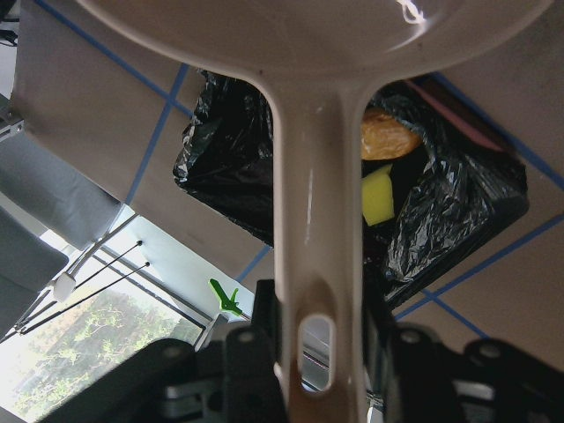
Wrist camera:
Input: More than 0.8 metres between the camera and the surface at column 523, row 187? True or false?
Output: false
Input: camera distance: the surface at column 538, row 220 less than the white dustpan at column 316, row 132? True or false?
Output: false
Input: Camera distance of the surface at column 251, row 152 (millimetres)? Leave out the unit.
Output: 494
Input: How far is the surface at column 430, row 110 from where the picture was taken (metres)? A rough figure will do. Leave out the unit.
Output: 0.39
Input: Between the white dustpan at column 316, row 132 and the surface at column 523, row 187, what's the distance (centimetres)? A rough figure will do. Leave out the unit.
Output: 32
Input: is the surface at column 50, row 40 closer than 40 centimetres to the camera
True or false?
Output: false
